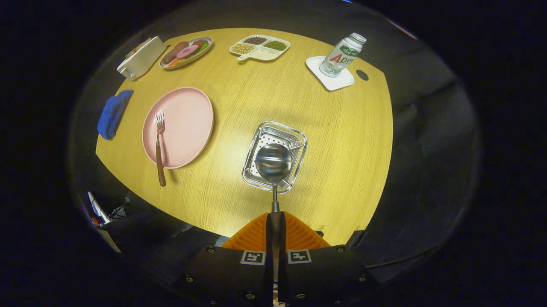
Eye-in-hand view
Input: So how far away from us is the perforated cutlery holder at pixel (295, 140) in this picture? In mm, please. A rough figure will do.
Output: 289 millimeters
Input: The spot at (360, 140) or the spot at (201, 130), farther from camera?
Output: the spot at (360, 140)
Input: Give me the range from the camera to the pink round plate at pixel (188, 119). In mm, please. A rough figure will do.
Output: 265 millimeters
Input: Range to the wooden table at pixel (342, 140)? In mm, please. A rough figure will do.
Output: 304 millimeters
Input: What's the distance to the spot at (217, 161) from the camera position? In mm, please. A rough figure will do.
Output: 274 millimeters
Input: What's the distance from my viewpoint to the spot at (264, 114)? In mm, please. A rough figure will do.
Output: 291 millimeters
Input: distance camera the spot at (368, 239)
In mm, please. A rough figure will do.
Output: 275 millimeters
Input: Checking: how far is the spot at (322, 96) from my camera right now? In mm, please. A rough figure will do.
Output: 310 millimeters
